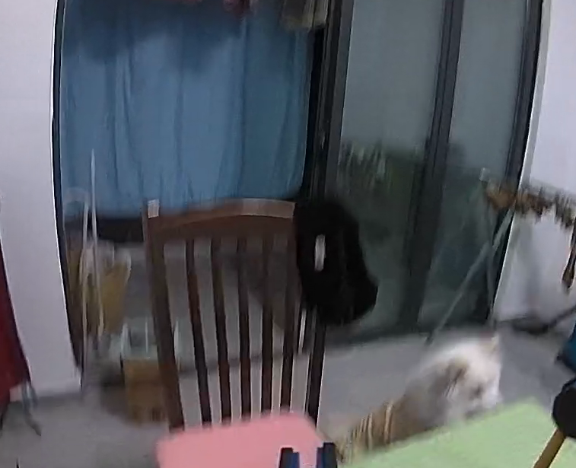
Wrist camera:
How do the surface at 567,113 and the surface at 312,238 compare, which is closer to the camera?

the surface at 312,238

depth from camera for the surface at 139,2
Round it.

8 feet

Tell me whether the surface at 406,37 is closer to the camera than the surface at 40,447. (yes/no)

no

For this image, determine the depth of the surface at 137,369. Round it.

5 feet

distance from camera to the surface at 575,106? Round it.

8 feet

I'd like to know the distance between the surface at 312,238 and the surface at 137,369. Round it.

3 feet

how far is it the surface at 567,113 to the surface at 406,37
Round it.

4 feet

